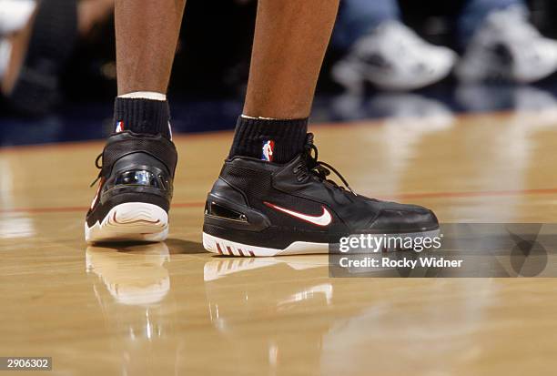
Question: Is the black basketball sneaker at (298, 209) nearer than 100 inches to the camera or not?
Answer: yep

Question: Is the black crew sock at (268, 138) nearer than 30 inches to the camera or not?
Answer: nope

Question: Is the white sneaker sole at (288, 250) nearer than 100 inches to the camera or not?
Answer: yep

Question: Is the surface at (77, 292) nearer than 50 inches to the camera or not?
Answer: nope

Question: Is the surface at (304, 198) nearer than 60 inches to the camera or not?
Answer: nope

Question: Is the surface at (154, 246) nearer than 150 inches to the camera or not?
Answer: yep

